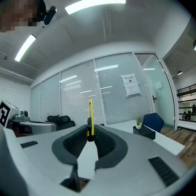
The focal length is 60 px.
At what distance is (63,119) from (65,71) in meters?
1.320

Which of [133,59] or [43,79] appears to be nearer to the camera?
[133,59]

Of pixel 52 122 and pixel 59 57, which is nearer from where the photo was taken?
pixel 52 122

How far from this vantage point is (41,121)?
1.363 m

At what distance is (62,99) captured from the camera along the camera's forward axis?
1329 millimetres

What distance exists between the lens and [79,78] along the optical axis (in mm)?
1339

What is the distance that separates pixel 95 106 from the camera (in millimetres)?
1189

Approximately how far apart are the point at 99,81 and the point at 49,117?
4.868ft

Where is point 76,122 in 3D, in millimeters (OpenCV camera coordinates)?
(-493, 551, 1201)

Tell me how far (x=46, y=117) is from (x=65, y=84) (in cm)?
124.1

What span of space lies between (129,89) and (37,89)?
3.132m

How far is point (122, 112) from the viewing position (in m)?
1.099

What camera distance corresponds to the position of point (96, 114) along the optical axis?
3.827 ft

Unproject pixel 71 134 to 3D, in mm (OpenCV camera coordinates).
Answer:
(-34, 48, 64)

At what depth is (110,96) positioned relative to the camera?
3.875 feet

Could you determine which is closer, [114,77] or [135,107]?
[135,107]

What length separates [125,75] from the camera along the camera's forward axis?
1.171m

